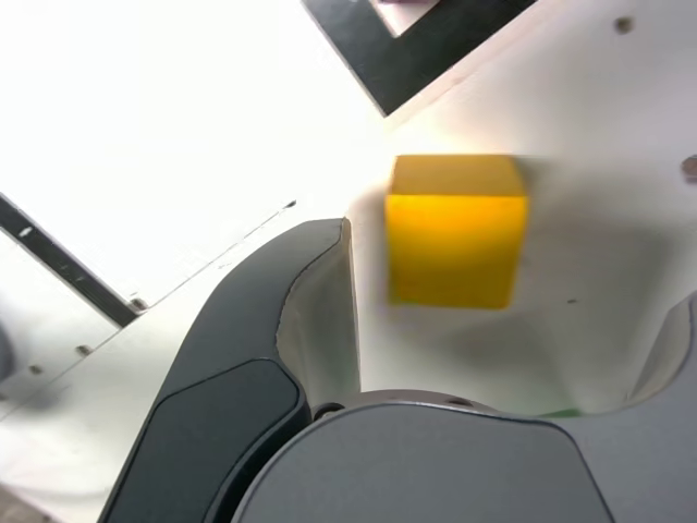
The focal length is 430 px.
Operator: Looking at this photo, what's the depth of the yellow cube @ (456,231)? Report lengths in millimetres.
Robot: ~127 millimetres
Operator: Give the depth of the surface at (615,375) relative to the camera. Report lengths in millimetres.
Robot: ~192 millimetres
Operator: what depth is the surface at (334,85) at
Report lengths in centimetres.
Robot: ~15.0 centimetres
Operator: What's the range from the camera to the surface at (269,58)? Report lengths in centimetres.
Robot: ~14.9 centimetres
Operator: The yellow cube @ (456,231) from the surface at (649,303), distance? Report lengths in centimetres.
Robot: ~10.3 centimetres
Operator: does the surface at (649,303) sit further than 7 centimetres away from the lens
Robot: Yes
